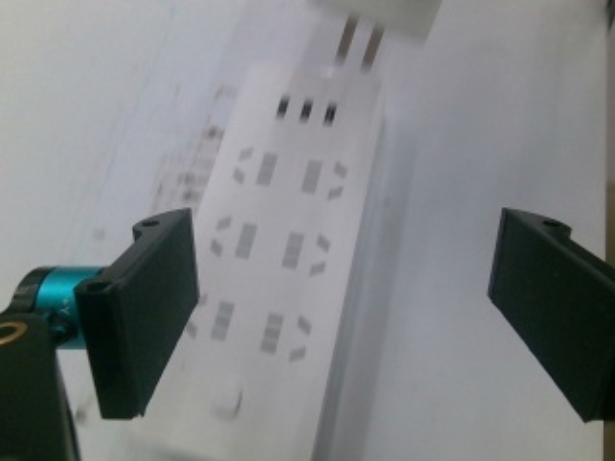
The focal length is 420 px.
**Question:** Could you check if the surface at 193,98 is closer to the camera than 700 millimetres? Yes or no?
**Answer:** Yes.

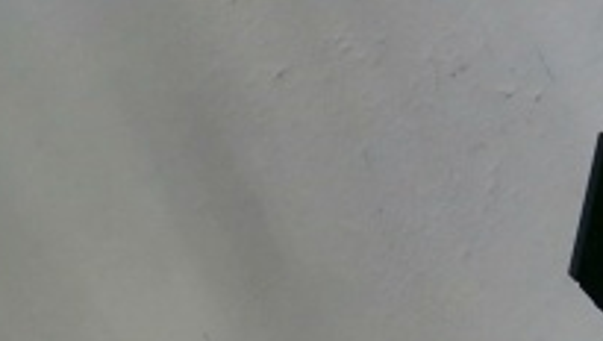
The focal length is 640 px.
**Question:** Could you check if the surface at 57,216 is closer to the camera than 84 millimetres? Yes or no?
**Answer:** No.

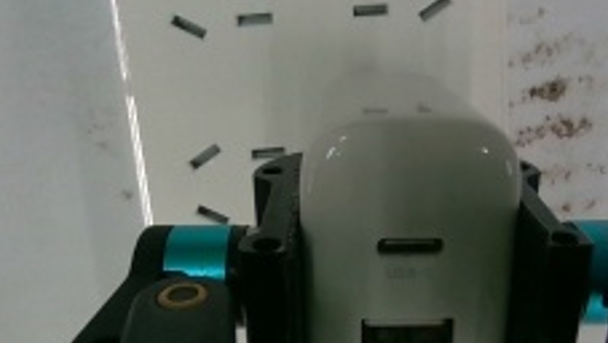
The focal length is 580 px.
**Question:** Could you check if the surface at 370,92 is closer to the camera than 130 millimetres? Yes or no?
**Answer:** Yes.

